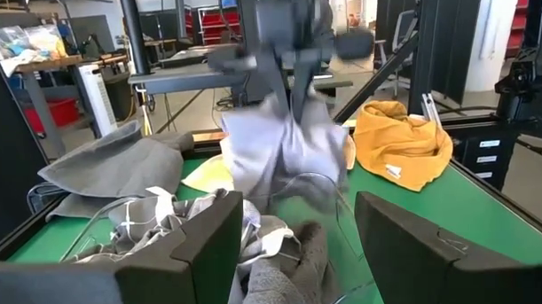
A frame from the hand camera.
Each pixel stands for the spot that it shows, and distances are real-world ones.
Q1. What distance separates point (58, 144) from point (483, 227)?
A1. 3078 millimetres.

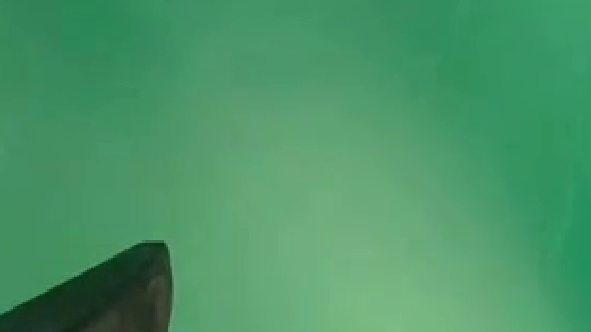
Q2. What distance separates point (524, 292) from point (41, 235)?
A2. 128 millimetres.

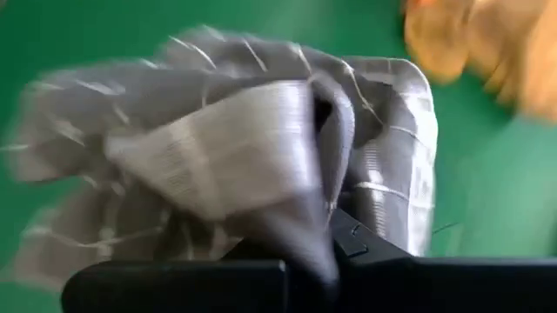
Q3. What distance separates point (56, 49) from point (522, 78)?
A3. 514 millimetres.

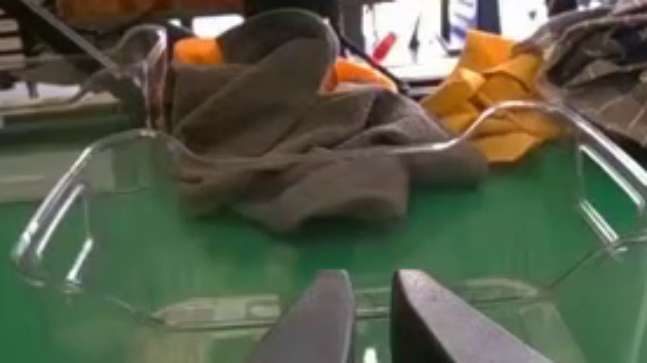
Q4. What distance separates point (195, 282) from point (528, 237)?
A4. 220 millimetres.

